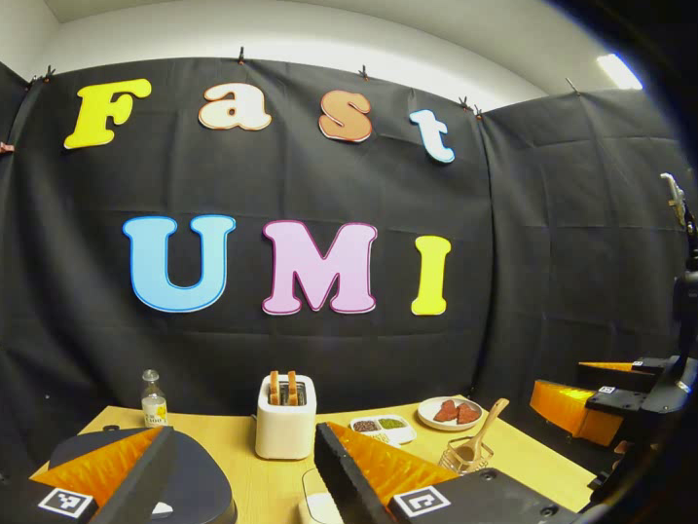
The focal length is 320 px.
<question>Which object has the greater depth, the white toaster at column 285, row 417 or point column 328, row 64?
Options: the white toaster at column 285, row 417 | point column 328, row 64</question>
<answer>point column 328, row 64</answer>
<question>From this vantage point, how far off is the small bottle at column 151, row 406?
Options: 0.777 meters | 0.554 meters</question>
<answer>0.554 meters</answer>
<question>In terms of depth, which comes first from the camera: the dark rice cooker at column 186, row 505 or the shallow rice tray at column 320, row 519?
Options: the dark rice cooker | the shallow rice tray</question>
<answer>the dark rice cooker</answer>
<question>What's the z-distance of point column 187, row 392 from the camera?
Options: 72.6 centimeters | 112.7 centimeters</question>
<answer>72.6 centimeters</answer>
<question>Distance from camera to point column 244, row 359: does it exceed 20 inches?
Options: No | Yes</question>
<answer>Yes</answer>
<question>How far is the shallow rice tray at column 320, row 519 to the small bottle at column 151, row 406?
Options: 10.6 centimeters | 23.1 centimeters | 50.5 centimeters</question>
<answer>50.5 centimeters</answer>
